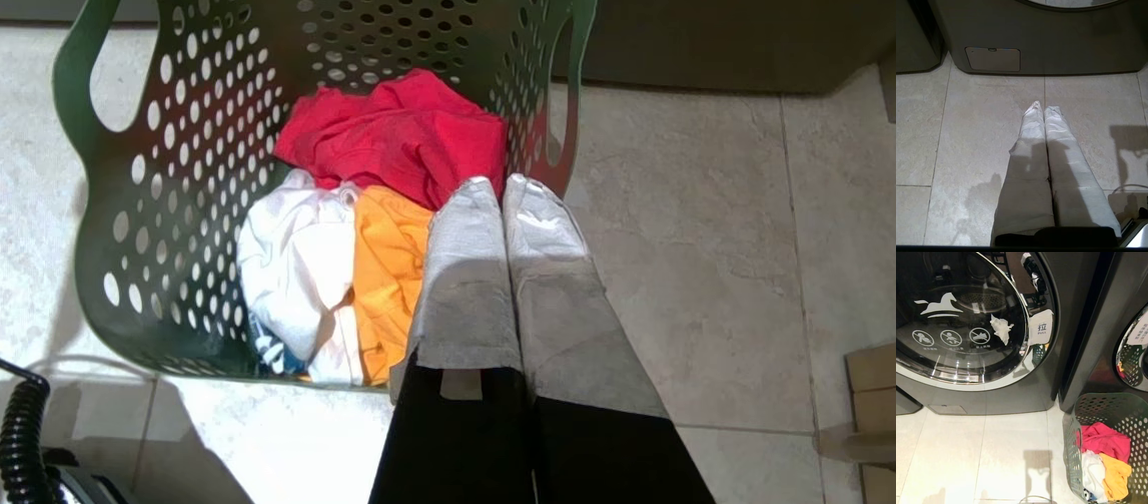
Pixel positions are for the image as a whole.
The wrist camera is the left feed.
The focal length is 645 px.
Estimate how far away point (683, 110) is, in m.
0.751
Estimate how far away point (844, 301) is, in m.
0.690
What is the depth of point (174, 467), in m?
0.600
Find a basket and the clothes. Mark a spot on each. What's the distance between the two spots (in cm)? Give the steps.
Basket: at (204, 160), depth ~ 51.1 cm
Clothes: at (375, 201), depth ~ 55.1 cm
Offset across the image ~ 13.5 cm
Depth offset = 55.1 - 51.1 = 4.0 cm
Straight-line distance = sqrt(offset across the image**2 + depth offset**2) = sqrt(13.5**2 + 4.0**2) = 14.1 cm
